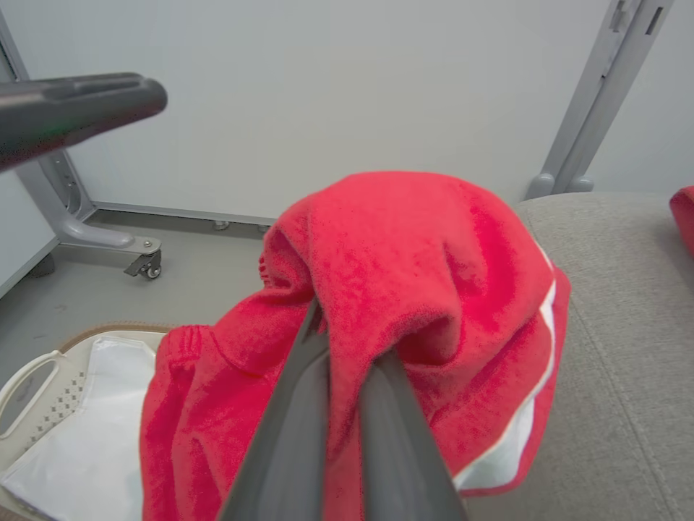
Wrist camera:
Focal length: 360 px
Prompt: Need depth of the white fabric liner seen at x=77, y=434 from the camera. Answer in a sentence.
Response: The white fabric liner seen at x=77, y=434 sits about 417 mm away.

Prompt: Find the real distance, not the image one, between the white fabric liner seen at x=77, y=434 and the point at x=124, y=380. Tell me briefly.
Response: Best guess: 79 mm.

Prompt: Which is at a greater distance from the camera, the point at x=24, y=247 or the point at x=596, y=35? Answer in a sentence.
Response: The point at x=24, y=247 is the farther one.

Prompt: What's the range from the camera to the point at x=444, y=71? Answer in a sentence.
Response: The depth is 552 mm.

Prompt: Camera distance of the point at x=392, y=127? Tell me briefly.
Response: Close to 616 mm.

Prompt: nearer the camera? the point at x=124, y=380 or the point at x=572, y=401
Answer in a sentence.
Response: The point at x=572, y=401 is closer.

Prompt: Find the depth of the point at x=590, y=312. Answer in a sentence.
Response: It's roughly 273 mm from the lens.

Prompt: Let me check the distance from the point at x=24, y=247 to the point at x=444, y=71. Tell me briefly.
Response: Around 793 mm.

